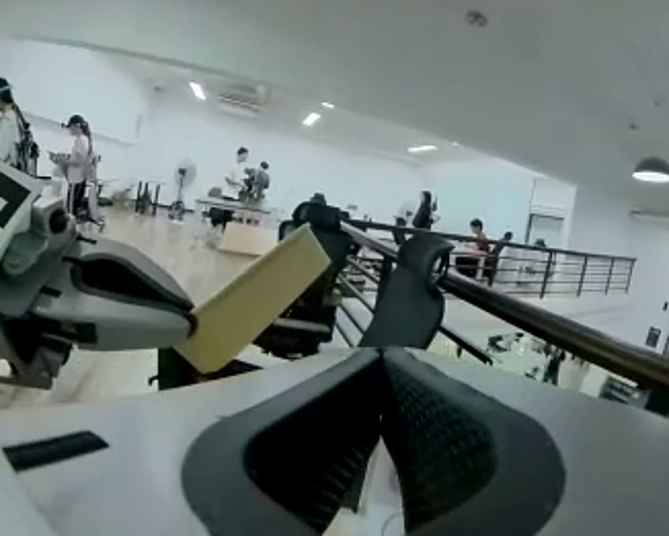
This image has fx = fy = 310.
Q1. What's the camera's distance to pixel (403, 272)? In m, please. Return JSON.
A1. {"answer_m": 1.23}

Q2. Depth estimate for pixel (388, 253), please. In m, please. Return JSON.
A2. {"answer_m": 1.75}

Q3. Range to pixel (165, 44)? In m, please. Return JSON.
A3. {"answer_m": 2.37}

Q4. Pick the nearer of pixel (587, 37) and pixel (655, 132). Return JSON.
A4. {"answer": "pixel (587, 37)"}

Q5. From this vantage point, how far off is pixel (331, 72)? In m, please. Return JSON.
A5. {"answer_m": 2.87}

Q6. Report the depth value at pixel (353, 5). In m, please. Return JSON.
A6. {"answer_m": 2.53}

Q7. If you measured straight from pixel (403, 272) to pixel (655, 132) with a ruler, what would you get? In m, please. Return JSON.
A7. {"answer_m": 5.29}

